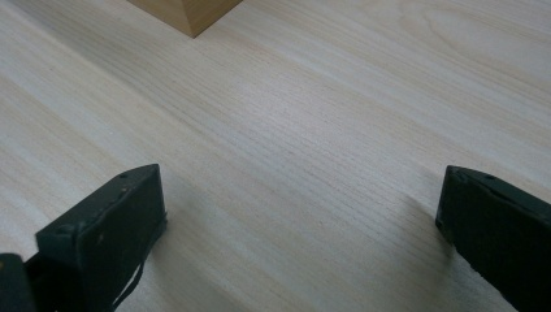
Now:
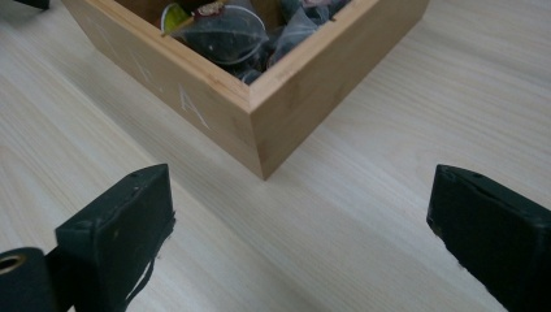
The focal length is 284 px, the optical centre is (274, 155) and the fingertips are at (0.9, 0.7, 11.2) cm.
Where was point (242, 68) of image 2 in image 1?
out of view
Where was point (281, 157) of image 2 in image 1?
[217, 14]
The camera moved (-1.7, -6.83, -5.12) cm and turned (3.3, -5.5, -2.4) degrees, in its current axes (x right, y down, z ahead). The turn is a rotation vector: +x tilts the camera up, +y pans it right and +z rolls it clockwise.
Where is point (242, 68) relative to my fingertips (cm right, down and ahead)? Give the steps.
Same point in image 1: out of view, so can't triangulate
Depth ≈ 18.3 cm
Right of the camera = (x - centre x) · depth / focal length = (242 - 274) · 18.3 / 284 = -2.1 cm
Down from the camera = (y - centre y) · depth / focal length = (68 - 155) · 18.3 / 284 = -5.6 cm
Offset = (right, down, depth) - fingertips = (-2.1, -5.6, 18.3) - (0.9, 0.7, 11.2) = (-3.0, -6.3, 7.1) cm
Would closing now pinch that exact spot? no
